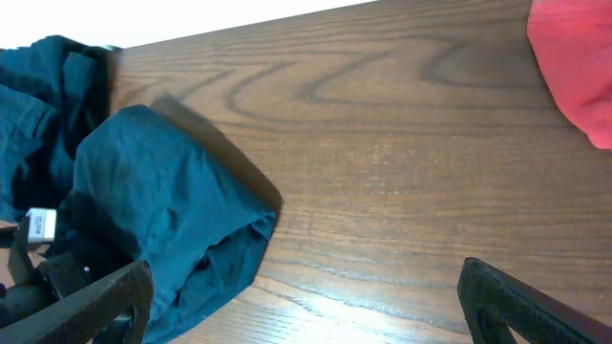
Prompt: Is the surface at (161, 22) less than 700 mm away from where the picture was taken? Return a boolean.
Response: true

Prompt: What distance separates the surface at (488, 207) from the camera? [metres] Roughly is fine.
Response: 0.28 m

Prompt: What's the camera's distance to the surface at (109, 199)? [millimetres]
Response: 359 mm

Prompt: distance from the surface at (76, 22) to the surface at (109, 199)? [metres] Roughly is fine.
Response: 0.28 m

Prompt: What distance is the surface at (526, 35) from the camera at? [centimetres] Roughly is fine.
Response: 29 cm

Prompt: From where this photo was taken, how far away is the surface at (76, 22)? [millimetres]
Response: 444 mm

